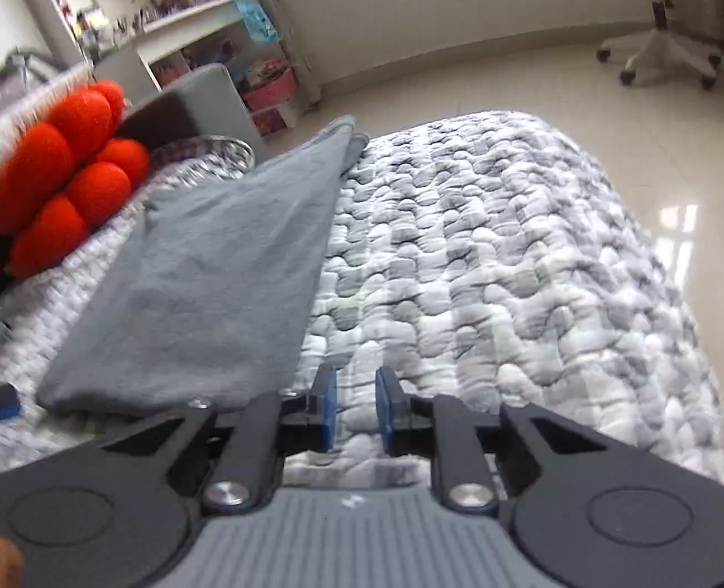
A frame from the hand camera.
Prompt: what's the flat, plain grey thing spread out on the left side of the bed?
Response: a piece of grey fabric, maybe a garment

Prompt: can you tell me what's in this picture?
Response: a gripper is over a bed with a grey and white quilted cover, with a grey cloth laid out on it, a puffy red-orange object to the left and a shiny tiled floor beyond.

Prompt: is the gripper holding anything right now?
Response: no, the gripper is open with nothing between its fingers.

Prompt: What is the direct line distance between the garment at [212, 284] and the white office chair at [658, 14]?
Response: 170.6 cm

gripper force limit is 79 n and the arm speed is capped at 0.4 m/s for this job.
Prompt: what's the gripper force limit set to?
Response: the gripper force limit is 79 n.

